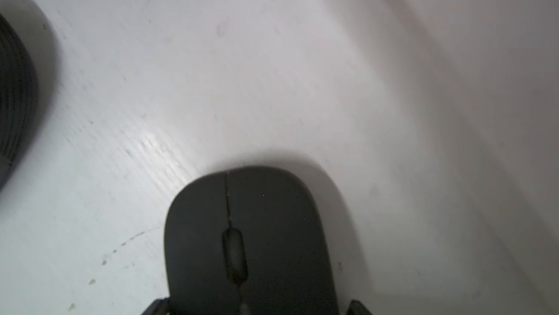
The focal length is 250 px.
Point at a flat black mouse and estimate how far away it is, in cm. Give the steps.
Position in the image: (251, 259)
Edge pixels: (168, 300), (332, 274)
Apparent span = sqrt((332 - 168)^2 + (300 - 274)^2) = 166 px
Actual span ≈ 5.9 cm
Distance = focal length * actual span / apparent span = 250 * 5.9 / 166 = 8.9 cm
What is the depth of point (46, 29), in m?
0.10
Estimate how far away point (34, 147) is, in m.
0.11
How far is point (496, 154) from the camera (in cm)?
8.1
